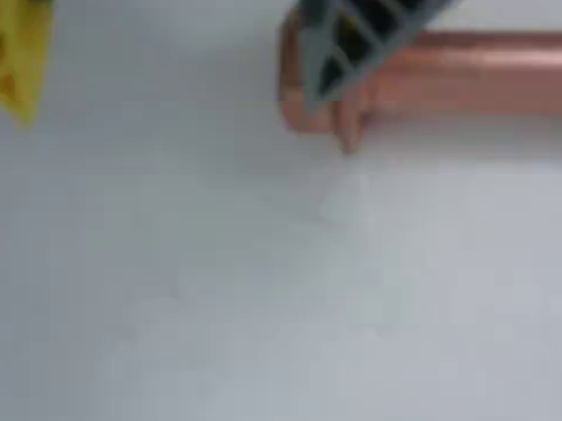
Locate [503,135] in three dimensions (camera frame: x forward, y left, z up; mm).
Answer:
(169, -72, 24)

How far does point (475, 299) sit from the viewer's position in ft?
0.54

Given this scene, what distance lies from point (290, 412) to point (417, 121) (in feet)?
0.32

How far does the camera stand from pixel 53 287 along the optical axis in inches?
6.26

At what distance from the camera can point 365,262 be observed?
164 millimetres

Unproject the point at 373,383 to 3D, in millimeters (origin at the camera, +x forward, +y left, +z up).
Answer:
(161, -28, -53)

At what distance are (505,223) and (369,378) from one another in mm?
66

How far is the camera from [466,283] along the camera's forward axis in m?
0.17

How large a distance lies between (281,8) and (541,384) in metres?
0.14

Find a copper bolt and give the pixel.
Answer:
[499,73]

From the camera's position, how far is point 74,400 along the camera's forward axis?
15.6 cm

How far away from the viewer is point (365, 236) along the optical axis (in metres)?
0.17

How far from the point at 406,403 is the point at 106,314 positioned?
0.10 meters

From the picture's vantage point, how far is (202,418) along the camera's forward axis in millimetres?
158

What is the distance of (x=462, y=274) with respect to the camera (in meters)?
0.17
